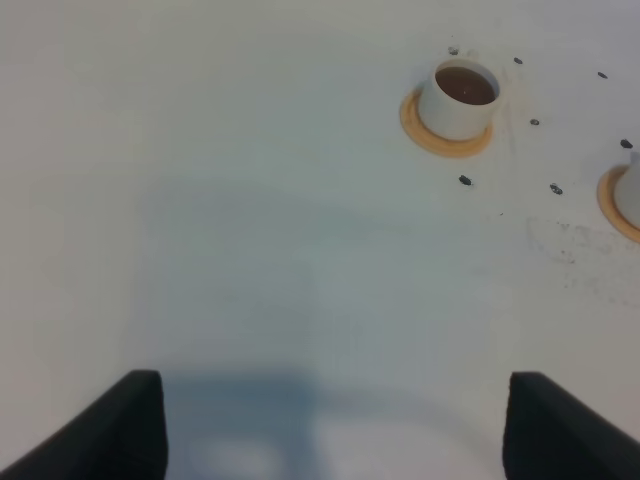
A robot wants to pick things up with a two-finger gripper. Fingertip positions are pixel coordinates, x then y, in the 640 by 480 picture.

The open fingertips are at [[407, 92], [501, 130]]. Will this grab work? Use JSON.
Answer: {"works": true}

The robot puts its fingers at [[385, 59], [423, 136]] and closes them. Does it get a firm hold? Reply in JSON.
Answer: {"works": false, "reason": "slips"}

